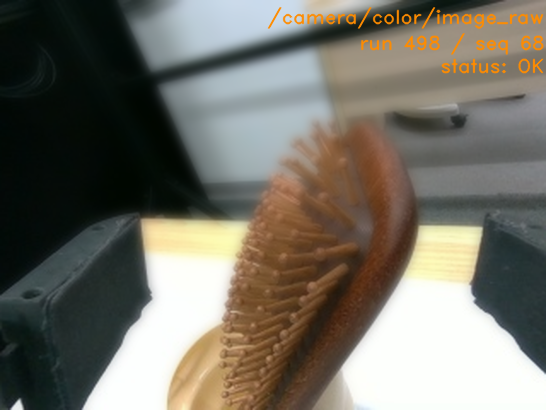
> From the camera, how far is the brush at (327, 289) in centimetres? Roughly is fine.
around 11 centimeters
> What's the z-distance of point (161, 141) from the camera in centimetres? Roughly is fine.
around 147 centimeters
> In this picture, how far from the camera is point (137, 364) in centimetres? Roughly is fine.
around 35 centimeters
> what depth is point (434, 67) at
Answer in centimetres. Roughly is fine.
around 119 centimeters
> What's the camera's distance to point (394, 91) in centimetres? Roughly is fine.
around 128 centimeters
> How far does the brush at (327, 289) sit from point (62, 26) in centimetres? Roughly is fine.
around 146 centimeters
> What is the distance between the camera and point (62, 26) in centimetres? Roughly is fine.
around 123 centimeters
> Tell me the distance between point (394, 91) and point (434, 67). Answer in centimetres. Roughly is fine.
around 14 centimeters
